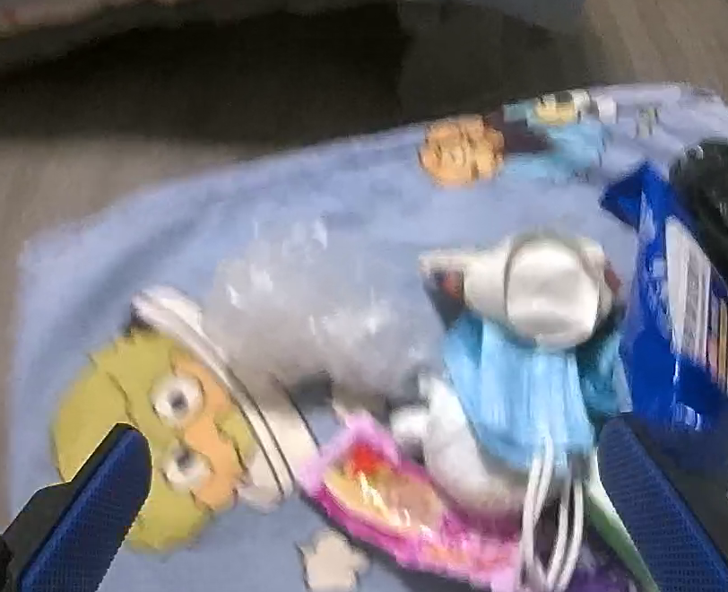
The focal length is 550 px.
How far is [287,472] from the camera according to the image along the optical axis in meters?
0.247

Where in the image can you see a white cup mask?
(546,289)

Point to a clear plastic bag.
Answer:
[311,299]

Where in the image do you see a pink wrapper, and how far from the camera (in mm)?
(393, 494), 228 mm

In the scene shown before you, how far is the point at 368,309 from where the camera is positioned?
0.249 meters

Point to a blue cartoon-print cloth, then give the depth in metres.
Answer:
[160,252], 0.313 metres

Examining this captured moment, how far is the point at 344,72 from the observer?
737 mm

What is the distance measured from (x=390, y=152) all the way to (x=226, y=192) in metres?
0.105

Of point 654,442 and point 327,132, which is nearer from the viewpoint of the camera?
point 654,442

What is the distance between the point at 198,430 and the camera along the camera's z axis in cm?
26.1

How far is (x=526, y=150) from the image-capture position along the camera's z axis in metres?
0.327

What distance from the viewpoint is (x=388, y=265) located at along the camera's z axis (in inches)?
11.81

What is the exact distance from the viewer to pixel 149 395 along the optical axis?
0.892 ft

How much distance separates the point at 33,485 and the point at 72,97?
0.746 meters

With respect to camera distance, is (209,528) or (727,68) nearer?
(209,528)

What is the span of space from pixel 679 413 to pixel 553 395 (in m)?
0.070

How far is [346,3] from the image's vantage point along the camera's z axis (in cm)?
57.4

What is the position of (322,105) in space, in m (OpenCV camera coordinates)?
(-0.056, -0.254, 0.707)

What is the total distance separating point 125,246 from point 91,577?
0.869 ft

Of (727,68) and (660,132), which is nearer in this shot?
(660,132)

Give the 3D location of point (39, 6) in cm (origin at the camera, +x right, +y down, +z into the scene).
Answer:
(-44.4, -38.6, 57.9)
